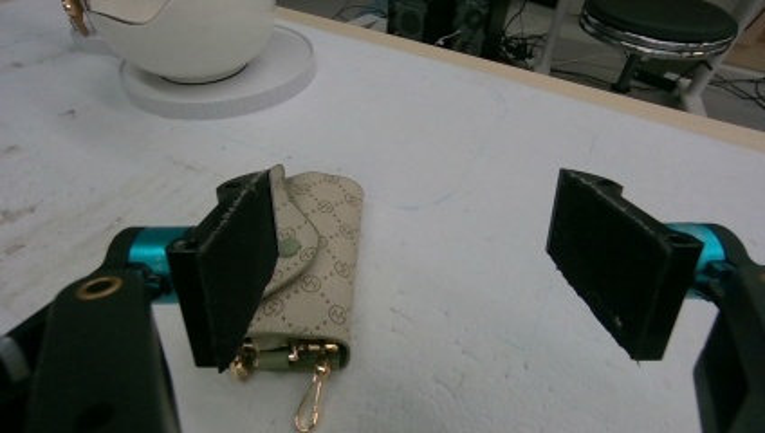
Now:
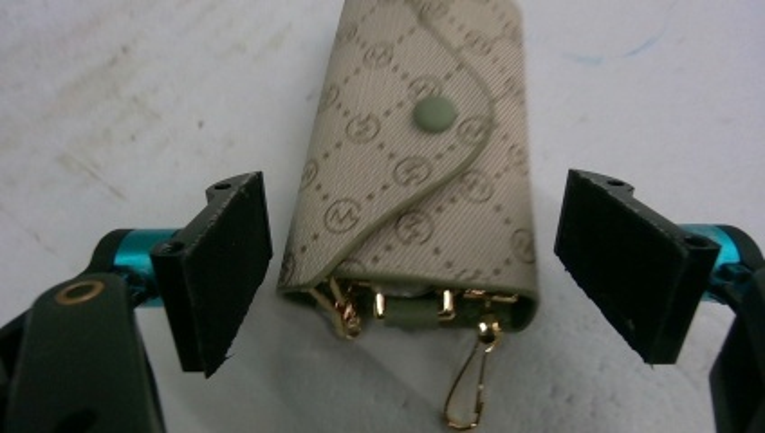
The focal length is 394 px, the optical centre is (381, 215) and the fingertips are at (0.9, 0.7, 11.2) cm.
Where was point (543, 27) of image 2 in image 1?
[384, 191]
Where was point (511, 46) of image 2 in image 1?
[347, 206]
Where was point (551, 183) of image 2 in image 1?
[378, 282]
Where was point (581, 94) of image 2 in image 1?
[403, 229]
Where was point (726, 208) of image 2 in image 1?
[484, 291]
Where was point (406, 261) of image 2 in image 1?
[267, 324]
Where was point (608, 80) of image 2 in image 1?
[421, 219]
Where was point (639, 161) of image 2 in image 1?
[434, 266]
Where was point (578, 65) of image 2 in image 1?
[403, 212]
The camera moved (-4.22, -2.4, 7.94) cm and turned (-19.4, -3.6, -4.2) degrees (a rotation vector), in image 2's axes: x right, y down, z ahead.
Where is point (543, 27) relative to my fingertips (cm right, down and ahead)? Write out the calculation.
Match in image 1: (384, 191)
Lens distortion: small
Corrected for the turn = (384, 191) rotated by (19.4, 3.6, 4.2) degrees = (417, 50)
Shift in x = 417 − 543 = -126 px
Pixels from centre = 417 − 381 = 36 px
Depth = (focal length × move right − pixels from centre × move ahead) ÷ shift = (394 × (-4.22) − 36 × 7.94) ÷ (-126) = (-1662.68 − 285.84) ÷ (-126) = -1948.52 ÷ (-126) = 15.5 cm
Right of the camera = (x − centre x) × depth ÷ focal length = (543 − 381) × 15.5 ÷ 394 = 6.4 cm
Down from the camera = (y − centre y) × depth ÷ focal length = (27 − 215) × 15.5 ÷ 394 = -7.4 cm
From the fingertips = (right, down, depth) − fingertips = (6.4, -7.4, 15.5) − (0.9, 0.7, 11.2) = (5.5, -8.1, 4.3) cm
Would closing now pinch that exact spot? no
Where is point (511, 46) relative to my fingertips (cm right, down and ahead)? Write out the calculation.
Match in image 1: (347, 206)
Lens distortion: small
Corrected for the turn = (347, 206) rotated by (19.4, 3.6, 4.2) degrees = (377, 65)
Shift in x = 377 − 511 = -134 px
Pixels from centre = 377 − 381 = -4 px
Depth = (focal length × move right − pixels from centre × move ahead) ÷ shift = (394 × (-4.22) − (-4) × 7.94) ÷ (-134) = (-1662.68 − (-31.76)) ÷ (-134) = -1630.92 ÷ (-134) = 12.2 cm
Right of the camera = (x − centre x) × depth ÷ focal length = (511 − 381) × 12.2 ÷ 394 = 4.0 cm
Down from the camera = (y − centre y) × depth ÷ focal length = (46 − 215) × 12.2 ÷ 394 = -5.2 cm
From the fingertips = (right, down, depth) − fingertips = (4.0, -5.2, 12.2) − (0.9, 0.7, 11.2) = (3.1, -5.9, 1.0) cm
Would closing now pinch that exact spot? no
